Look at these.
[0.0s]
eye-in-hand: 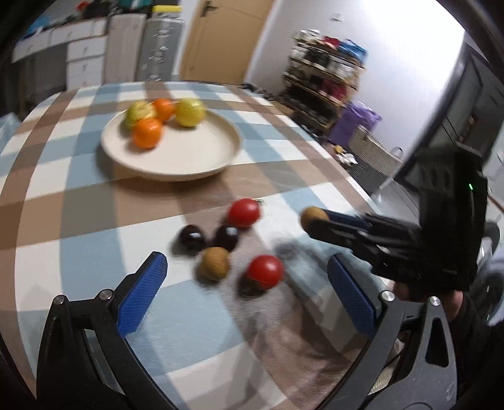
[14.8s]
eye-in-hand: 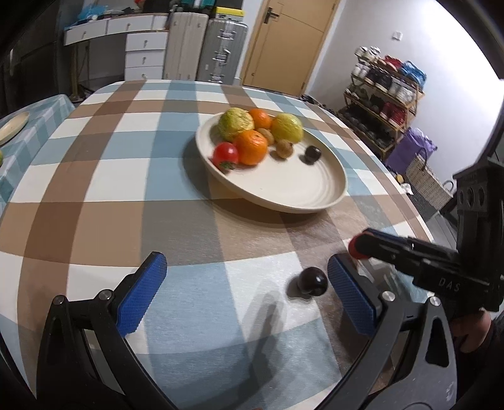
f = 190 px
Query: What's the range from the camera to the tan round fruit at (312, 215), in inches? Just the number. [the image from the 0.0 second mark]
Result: 6.8
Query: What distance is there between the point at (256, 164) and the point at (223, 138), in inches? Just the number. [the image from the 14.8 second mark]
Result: 2.7
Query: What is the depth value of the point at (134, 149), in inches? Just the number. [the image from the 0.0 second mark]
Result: 9.6
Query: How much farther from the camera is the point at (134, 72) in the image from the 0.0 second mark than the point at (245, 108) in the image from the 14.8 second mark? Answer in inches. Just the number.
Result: 38.2
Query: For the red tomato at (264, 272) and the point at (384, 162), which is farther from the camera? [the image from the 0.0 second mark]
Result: point at (384, 162)
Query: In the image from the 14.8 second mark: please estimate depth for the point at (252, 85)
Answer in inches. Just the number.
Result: 103.5
